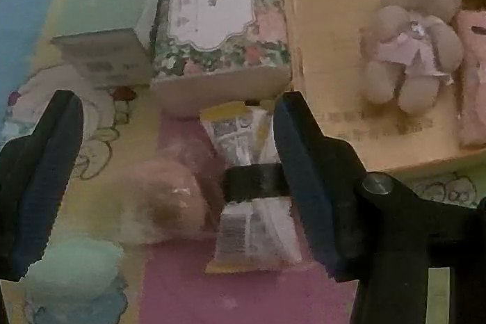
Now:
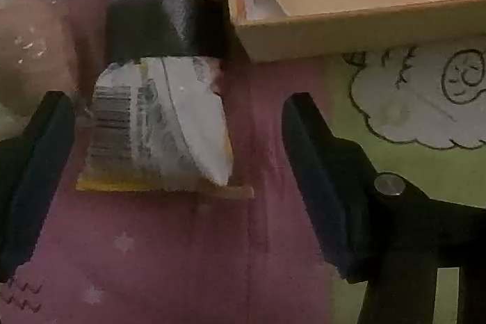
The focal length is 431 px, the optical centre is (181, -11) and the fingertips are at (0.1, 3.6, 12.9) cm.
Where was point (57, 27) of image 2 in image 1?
[194, 180]
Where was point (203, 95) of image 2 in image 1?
[285, 217]
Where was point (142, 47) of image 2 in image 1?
[250, 192]
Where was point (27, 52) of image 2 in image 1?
[180, 197]
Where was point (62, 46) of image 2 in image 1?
[199, 192]
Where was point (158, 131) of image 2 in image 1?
[262, 237]
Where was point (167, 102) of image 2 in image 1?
[268, 222]
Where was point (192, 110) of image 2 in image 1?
[281, 225]
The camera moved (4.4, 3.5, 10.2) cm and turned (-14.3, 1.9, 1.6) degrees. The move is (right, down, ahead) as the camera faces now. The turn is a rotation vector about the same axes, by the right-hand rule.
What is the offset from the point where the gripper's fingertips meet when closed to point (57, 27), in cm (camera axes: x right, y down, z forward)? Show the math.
In image 1: (194, 180)
Lens distortion: large, but it mostly cancels out here
Corrected for the turn = (194, 180) rotated by (14.3, -1.9, -1.6) degrees = (183, 62)
Disparity in x = 183 - 57 = 126 px
Pixels from centre = 183 - 181 = 2 px
Depth = (focal length × move right - pixels from centre × move ahead) / disparity = (431 × 4.4 - 2 × 10.2) / 126 = (1896.4 - 20.4) / 126 = 1876 / 126 = 14.9 cm
Right of the camera = (x - centre x) × depth / focal length = (57 - 181) × 14.9 / 431 = -4.3 cm
Down from the camera = (y - centre y) × depth / focal length = (27 - (-11)) × 14.9 / 431 = 1.3 cm
From the fingertips = (right, down, depth) - fingertips = (-4.3, 1.3, 14.9) - (0.1, 3.6, 12.9) = (-4.4, -2.3, 2.0) cm
Between the fingers? no
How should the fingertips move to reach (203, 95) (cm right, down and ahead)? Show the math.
In image 1: (285, 217)
Lens distortion: too large to triangulate
Estimated depth ≈ 12.1 cm
Right of the camera = (x - centre x) × depth / focal length = (203 - 181) × 12.1 / 431 = 0.6 cm
Down from the camera = (y - centre y) × depth / focal length = (95 - (-11)) × 12.1 / 431 = 3.0 cm
From the fingertips = (right, down, depth) - fingertips = (0.6, 3.0, 12.1) - (0.1, 3.6, 12.9) = (0.5, -0.6, -0.8) cm
Between the fingers? yes
